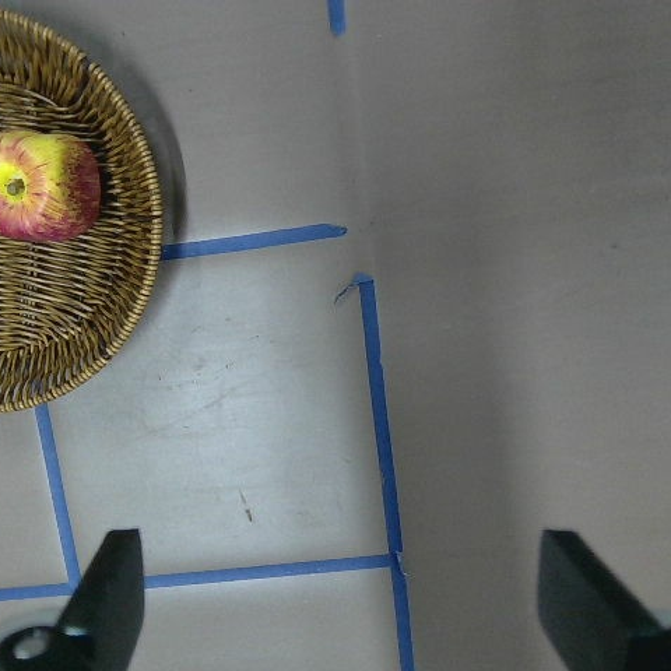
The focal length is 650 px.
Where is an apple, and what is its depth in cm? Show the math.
Location: (32, 185)
Edge pixels: (31, 240), (38, 133)
Size in the image = √((38 − 31)² + (240 − 133)²) = 107 px
Physical size ≈ 6.0 cm
Distance from the camera = focal length × physical size / size in the image = 650 × 6.0 / 107 = 36.4 cm
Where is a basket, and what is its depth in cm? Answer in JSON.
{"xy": [4, 378], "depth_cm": 43.7}
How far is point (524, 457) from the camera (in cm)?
44.8
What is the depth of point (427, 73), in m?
0.40
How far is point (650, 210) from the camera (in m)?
0.41
